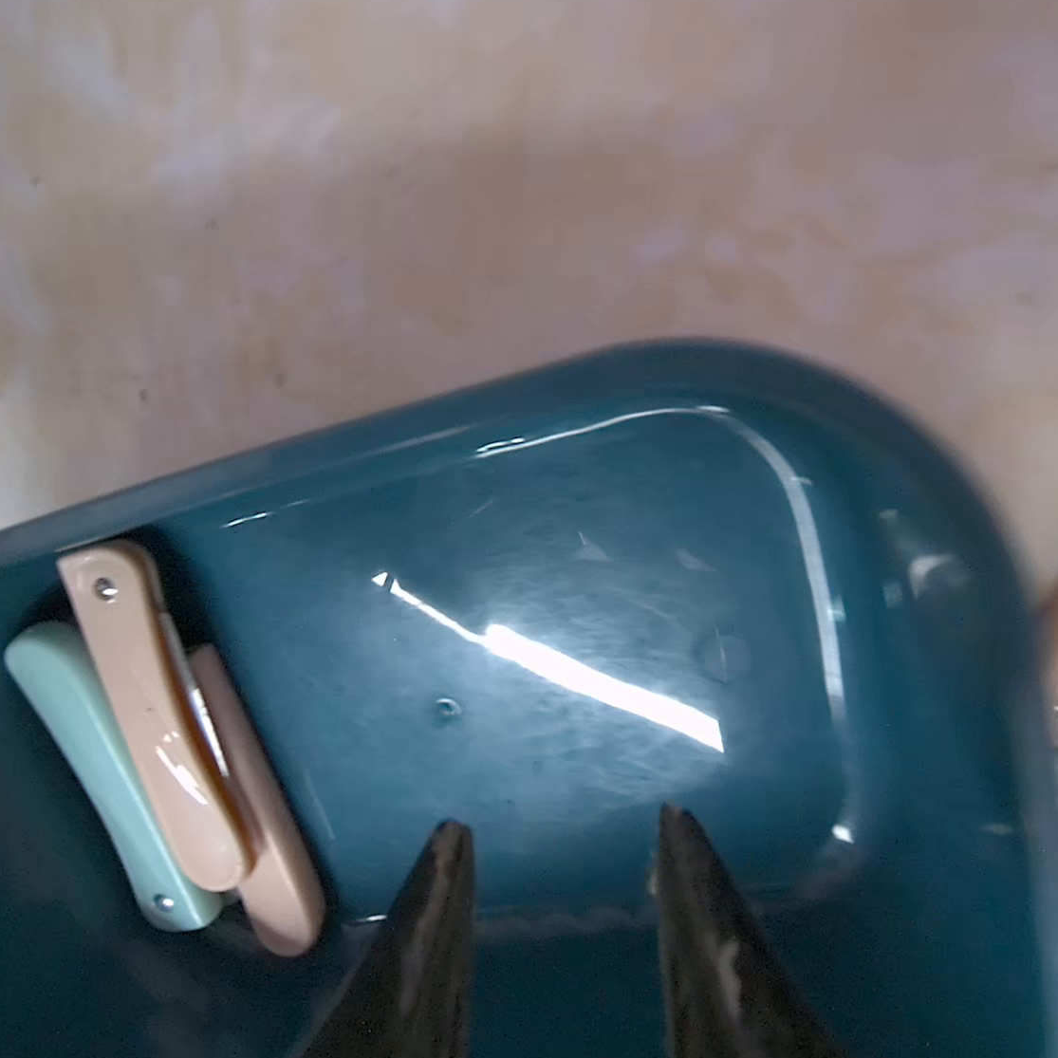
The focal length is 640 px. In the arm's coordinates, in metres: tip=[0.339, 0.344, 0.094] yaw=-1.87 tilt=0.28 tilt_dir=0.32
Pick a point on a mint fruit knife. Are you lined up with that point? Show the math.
Mint fruit knife: at (96, 759)
Where the gripper would land: (620, 640)
Error right in the picture ≈ -0.141 m
Error up in the picture ≈ -0.034 m
Picture right, in the arm's axes = (cos(yaw), sin(yaw)) = (cos(-1.87), sin(-1.87)) = (-0.295, -0.956)
Picture up, in the arm's axes = (-sin(yaw), cos(yaw)) = (0.956, -0.295)
Move = error right * picture right + error up * picture up = -0.141 * (-0.295, -0.956) + (-0.034) * (0.956, -0.295) = (0.009, 0.145) m
New position = tip + move = (0.339, 0.344) + (0.009, 0.145) = (0.348, 0.489) m
Distance to move = sqrt(0.009^2 + 0.145^2) = 0.145 m
Lined up (within 0.02 m)? 0.145 >= 0.02, so no
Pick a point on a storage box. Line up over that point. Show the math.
Storage box: at (540, 582)
Where the gripper would land: (620, 640)
Error right in the picture ≈ -0.021 m
Error up in the picture ≈ 0.014 m
Picture right, in the arm's axes = (cos(yaw), sin(yaw)) = (cos(-1.87), sin(-1.87)) = (-0.295, -0.956)
Picture up, in the arm's axes = (-sin(yaw), cos(yaw)) = (0.956, -0.295)
Move = error right * picture right + error up * picture up = -0.021 * (-0.295, -0.956) + 0.014 * (0.956, -0.295) = (0.020, 0.016) m
New position = tip + move = (0.339, 0.344) + (0.020, 0.016) = (0.359, 0.360) m
Distance to move = sqrt(0.020^2 + 0.016^2) = 0.026 m
Lined up before moving (within 0.02 m)? 0.026 >= 0.02, so no
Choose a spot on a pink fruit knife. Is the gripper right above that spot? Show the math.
Pink fruit knife: at (146, 710)
Where the gripper would land: (620, 640)
Error right in the picture ≈ -0.123 m
Error up in the picture ≈ -0.019 m
Picture right, in the arm's axes = (cos(yaw), sin(yaw)) = (cos(-1.87), sin(-1.87)) = (-0.295, -0.956)
Picture up, in the arm's axes = (-sin(yaw), cos(yaw)) = (0.956, -0.295)
Move = error right * picture right + error up * picture up = -0.123 * (-0.295, -0.956) + (-0.019) * (0.956, -0.295) = (0.018, 0.123) m
New position = tip + move = (0.339, 0.344) + (0.018, 0.123) = (0.357, 0.467) m
Distance to move = sqrt(0.018^2 + 0.123^2) = 0.124 m
Lined up (within 0.02 m)? 0.124 >= 0.02, so no
